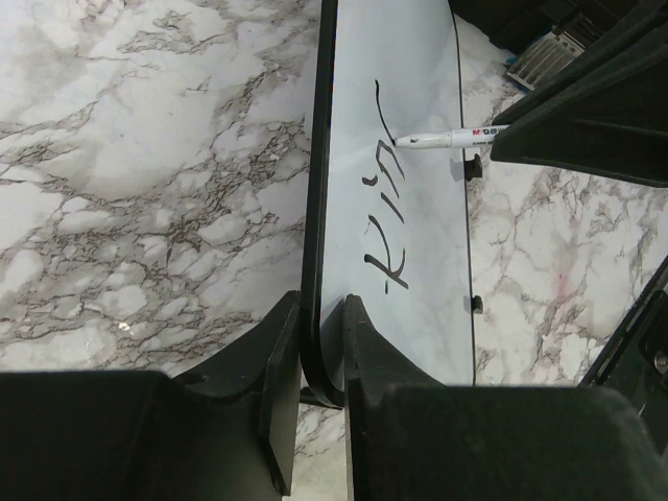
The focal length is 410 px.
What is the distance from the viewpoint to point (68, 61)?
1.046 ft

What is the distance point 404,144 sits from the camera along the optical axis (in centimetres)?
21.9

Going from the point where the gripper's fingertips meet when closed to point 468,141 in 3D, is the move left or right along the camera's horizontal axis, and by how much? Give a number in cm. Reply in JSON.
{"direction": "right", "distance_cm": 7.3}

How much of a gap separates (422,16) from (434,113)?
7.2cm

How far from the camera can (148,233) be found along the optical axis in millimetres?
319

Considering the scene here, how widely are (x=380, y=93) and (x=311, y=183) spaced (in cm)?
8.7

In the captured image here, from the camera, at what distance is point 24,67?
30.6 cm

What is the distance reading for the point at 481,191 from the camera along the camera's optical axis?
18.44 inches

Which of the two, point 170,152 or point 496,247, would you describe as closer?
point 170,152

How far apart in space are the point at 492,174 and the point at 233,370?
1.523 feet

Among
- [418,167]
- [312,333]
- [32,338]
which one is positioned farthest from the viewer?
[32,338]

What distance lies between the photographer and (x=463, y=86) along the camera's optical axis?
1.612 feet

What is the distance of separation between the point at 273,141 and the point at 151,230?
0.135 meters

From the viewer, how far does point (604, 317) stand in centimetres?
51.3

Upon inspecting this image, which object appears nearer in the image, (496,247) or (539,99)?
(539,99)

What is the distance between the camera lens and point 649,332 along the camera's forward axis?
1.775 ft

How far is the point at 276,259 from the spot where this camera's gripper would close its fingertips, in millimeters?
213

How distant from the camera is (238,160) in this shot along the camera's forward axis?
360mm

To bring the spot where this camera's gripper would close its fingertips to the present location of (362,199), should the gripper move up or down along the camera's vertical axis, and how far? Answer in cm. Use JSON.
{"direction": "up", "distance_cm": 4.2}

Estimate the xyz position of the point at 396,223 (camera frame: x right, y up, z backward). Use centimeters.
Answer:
(3.0, 1.6, -20.5)

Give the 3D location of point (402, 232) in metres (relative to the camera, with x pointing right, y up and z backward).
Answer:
(0.034, 0.012, -0.213)

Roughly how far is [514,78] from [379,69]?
1.295 ft

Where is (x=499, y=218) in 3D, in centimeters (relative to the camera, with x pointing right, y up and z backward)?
(18.8, 4.3, -47.2)

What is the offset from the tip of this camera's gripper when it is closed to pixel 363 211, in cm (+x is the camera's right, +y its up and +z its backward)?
(1.8, 3.7, -2.1)

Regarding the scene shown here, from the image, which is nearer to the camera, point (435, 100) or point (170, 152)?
point (435, 100)

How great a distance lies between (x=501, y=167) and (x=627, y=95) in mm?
335

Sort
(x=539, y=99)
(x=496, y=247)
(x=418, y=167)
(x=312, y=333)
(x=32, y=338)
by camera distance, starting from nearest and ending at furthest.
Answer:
1. (x=312, y=333)
2. (x=539, y=99)
3. (x=418, y=167)
4. (x=32, y=338)
5. (x=496, y=247)
